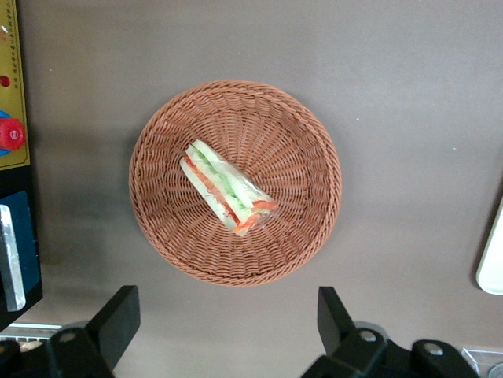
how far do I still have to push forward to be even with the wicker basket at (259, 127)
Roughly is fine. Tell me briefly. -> 29 cm or so.
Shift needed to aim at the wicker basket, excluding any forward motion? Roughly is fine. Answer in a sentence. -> Adjust 2 cm right and 10 cm up.
